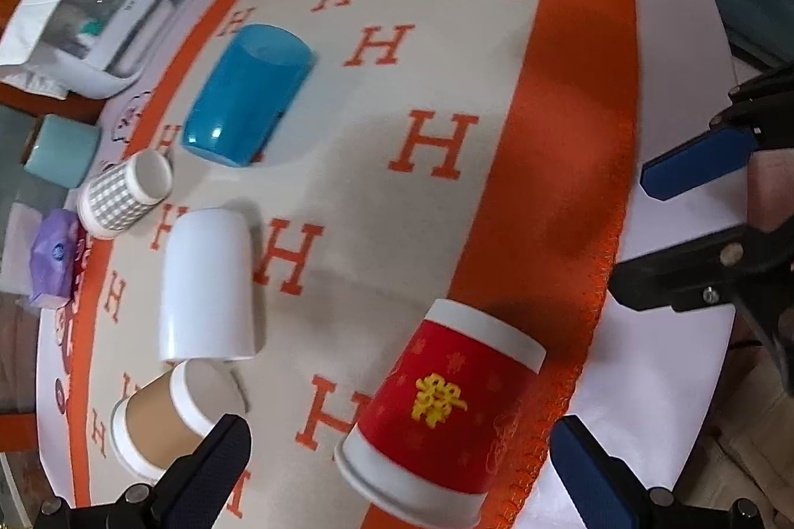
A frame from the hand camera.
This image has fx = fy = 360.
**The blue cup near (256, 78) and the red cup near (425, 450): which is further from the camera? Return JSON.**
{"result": "blue cup"}

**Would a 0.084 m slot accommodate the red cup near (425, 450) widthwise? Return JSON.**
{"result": true}

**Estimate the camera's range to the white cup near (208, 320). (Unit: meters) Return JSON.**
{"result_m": 0.18}

